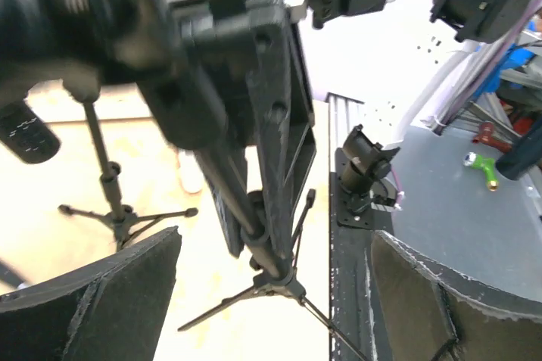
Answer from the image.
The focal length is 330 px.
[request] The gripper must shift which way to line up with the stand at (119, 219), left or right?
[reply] left
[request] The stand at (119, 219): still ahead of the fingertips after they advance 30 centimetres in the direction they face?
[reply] nope
